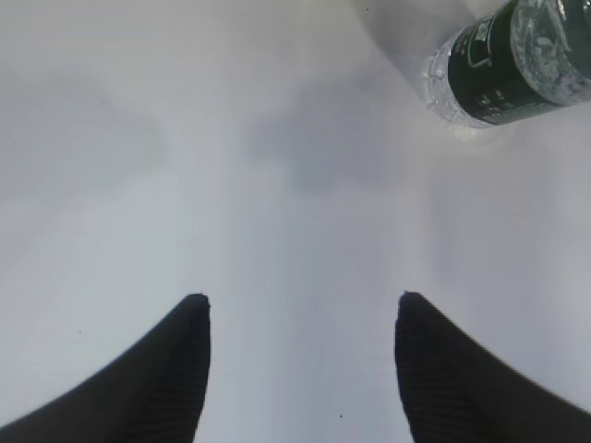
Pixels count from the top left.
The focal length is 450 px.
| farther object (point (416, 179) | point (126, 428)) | point (416, 179) |
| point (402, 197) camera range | 26.4 centimetres |
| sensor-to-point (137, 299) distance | 23.9 centimetres |
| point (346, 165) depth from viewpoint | 25.7 centimetres |
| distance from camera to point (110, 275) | 23.6 centimetres |
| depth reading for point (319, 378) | 25.9 centimetres |
